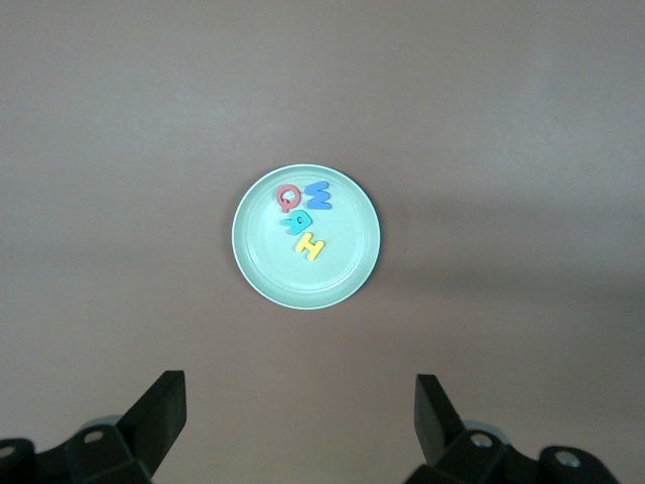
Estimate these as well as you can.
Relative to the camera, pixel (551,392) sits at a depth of 59.9cm.
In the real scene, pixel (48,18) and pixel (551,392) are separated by 88.2cm, point to point.
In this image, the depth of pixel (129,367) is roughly 59.8cm.
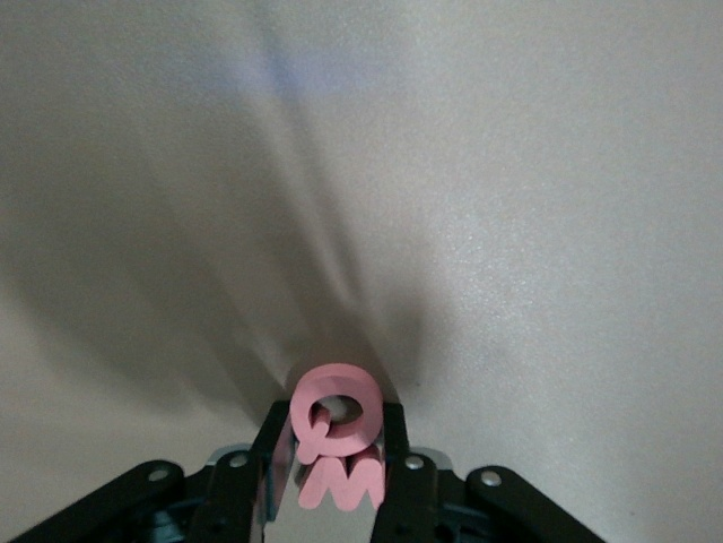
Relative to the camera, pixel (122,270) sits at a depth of 13.9cm.
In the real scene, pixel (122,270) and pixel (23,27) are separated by 7.0cm, point to point.
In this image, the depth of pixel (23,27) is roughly 11.9cm.
